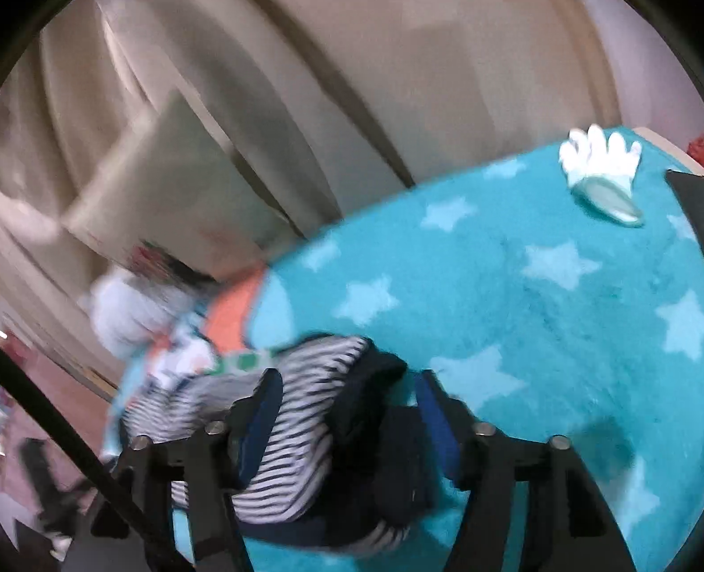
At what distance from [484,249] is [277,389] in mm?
176

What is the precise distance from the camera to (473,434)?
6.9 cm

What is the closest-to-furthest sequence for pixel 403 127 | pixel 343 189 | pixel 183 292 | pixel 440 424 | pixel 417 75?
pixel 440 424 < pixel 417 75 < pixel 403 127 < pixel 343 189 < pixel 183 292

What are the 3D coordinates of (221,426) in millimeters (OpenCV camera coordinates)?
(-42, 44, 72)

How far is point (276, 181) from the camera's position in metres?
0.304

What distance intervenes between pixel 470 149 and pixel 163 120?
1.065 feet

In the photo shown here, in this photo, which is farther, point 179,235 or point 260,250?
point 260,250

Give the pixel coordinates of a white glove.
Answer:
[600, 162]

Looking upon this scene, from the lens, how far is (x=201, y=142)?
0.721ft

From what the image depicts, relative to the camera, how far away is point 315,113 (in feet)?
0.796

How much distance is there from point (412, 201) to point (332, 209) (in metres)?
0.105

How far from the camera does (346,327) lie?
22.0cm

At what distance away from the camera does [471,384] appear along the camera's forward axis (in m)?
0.137

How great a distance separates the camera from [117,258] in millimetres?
305

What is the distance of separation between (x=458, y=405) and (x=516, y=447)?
27 mm

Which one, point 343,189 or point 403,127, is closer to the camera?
point 403,127

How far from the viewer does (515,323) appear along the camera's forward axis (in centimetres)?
14.4

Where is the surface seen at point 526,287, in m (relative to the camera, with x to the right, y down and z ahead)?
(0.115, 0.000, 0.153)
